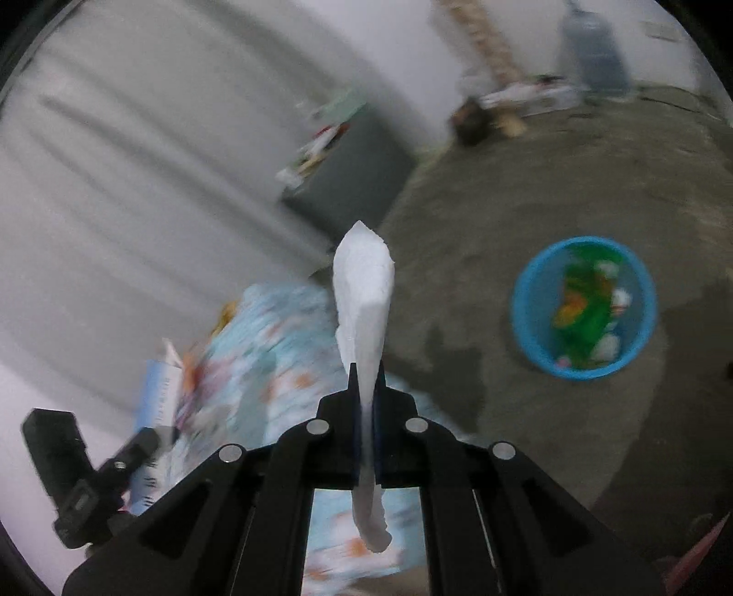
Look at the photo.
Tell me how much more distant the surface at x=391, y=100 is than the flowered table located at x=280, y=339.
0.705 m
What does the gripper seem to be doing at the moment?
Holding a crumpled white tissue-like item
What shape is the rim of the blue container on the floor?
Round
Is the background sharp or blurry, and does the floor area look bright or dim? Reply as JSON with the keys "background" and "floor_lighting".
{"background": "blurry", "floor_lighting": "dim"}
